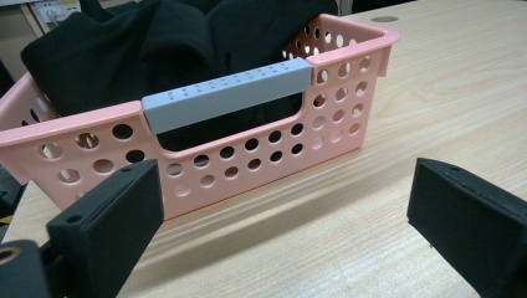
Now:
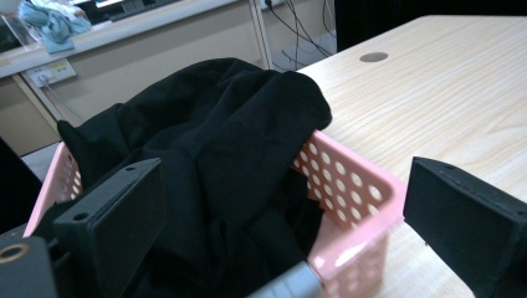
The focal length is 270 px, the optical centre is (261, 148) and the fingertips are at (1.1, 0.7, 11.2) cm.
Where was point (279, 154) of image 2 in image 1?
[286, 24]
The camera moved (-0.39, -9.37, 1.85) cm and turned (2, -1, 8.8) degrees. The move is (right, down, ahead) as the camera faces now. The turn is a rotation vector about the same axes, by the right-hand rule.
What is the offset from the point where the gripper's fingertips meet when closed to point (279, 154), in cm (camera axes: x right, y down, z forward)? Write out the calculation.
Same point in image 1: (286, 24)
Lens distortion: small
Corrected for the turn = (286, 24) rotated by (-2, 1, -8.8) degrees = (272, 32)
Shift in y = 32 - 154 = -122 px
Pixels from centre = 32 - 148 = -116 px
Depth = (focal length * move down - pixels from centre * move ahead) / shift = (270 * (-9.37) - (-116) * 1.85) / (-122) = (-2529.9 - (-214.6)) / (-122) = -2315.3 / (-122) = 19.0 cm
Right of the camera = (x - centre x) * depth / focal length = (279 - 261) * 19.0 / 270 = 1.3 cm
Down from the camera = (y - centre y) * depth / focal length = (154 - 148) * 19.0 / 270 = 0.4 cm
Offset = (right, down, depth) - fingertips = (1.3, 0.4, 19.0) - (1.1, 0.7, 11.2) = (0.2, -0.3, 7.8) cm
Is that point where the fingertips would close? no
